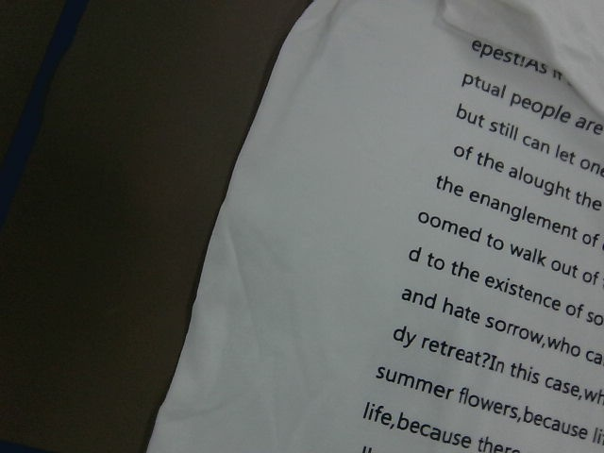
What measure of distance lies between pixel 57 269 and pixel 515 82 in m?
0.243

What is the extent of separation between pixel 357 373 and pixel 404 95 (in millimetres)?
138

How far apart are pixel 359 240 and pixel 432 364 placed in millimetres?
70

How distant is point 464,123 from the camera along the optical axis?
22.4 centimetres

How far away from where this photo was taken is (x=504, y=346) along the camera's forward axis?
0.217m

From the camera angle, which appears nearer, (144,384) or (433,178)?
(144,384)

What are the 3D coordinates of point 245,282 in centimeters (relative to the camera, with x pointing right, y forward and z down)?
(-2.6, 20.5, 2.5)

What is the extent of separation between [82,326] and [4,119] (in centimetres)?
10.1

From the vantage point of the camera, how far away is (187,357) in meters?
0.200

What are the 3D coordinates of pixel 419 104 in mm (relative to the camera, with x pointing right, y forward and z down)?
(59, 222, -63)

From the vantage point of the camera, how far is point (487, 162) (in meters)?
0.224

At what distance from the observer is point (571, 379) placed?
0.727 ft

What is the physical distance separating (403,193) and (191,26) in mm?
131

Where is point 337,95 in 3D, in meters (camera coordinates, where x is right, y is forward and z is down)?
(0.017, 0.216, -0.066)

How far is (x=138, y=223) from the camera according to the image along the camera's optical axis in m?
0.202

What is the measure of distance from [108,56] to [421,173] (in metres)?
0.160

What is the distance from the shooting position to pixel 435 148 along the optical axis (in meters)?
0.221

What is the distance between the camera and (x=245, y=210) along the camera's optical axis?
20.7cm

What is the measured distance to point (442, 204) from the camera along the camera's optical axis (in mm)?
219
